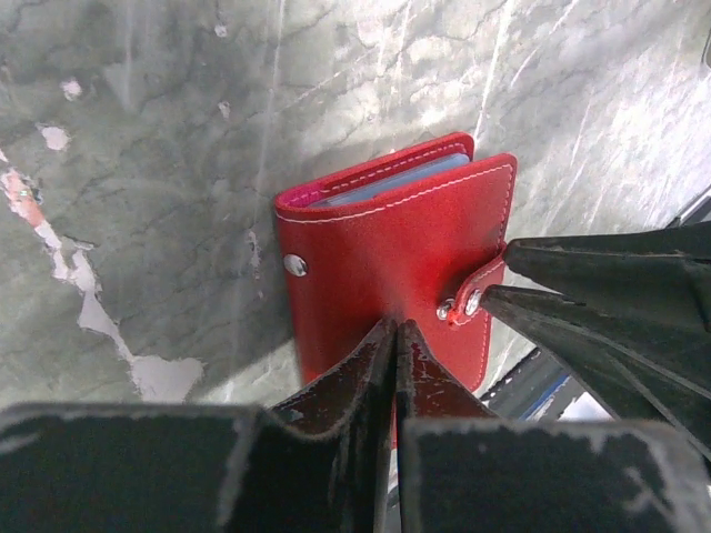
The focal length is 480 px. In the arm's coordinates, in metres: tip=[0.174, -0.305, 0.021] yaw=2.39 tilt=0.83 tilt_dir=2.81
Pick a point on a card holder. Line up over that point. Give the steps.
Card holder: at (392, 252)
Spot straight below the gripper: (361, 301)
Gap right in the image ≈ -0.002 m
Gap up in the image ≈ 0.028 m
Image right, in the arm's axes = (cos(yaw), sin(yaw)) = (cos(2.39), sin(2.39)) = (-0.731, 0.683)
Image up, in the arm's axes = (-sin(yaw), cos(yaw)) = (-0.683, -0.731)
Move = gap right × image right + gap up × image up = -0.002 × (-0.731, 0.683) + 0.028 × (-0.683, -0.731) = (-0.018, -0.022) m
Target = tip + move = (0.174, -0.305) + (-0.018, -0.022) = (0.156, -0.327) m
Distance to move = √((-0.018)² + (-0.022)²) = 0.028 m
Lined up already (within 0.02 m)? 0.028 ≥ 0.02, so no
